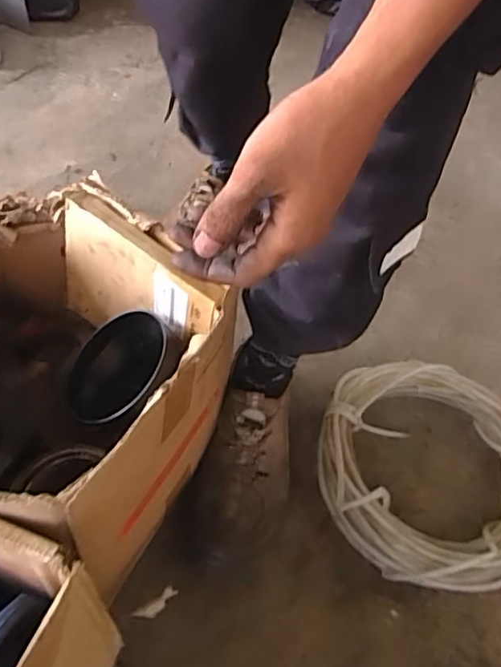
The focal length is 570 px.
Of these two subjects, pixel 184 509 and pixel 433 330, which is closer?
pixel 184 509

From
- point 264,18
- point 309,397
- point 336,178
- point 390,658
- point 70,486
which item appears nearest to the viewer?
point 336,178

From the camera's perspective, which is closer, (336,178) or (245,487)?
(336,178)

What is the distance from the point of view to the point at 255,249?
0.345 metres

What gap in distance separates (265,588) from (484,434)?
0.375 metres

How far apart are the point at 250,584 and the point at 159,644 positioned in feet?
0.365

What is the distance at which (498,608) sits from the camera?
0.683m

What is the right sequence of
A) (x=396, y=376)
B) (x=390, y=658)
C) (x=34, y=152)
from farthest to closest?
(x=34, y=152), (x=396, y=376), (x=390, y=658)

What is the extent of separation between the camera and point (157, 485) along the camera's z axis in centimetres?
58.3

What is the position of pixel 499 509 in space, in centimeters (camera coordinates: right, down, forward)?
(32.3, 22.5, 74.8)

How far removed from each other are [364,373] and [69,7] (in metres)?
1.419

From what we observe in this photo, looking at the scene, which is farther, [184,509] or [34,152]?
[34,152]

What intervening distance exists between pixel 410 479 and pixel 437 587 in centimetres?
13.5

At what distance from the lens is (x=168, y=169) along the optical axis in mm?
1128

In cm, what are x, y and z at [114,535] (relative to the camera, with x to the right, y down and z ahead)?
(-12.3, 18.2, 54.0)

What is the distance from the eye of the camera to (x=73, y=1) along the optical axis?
62.20 inches

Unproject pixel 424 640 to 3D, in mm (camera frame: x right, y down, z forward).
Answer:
(193, 336, 654)

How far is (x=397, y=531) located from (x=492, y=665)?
0.558 feet

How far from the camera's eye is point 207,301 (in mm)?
580

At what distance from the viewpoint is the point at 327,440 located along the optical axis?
0.733 m

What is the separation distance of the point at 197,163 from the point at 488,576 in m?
0.853

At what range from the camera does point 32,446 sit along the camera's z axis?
0.662 metres

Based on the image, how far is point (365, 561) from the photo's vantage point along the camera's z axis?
699 mm
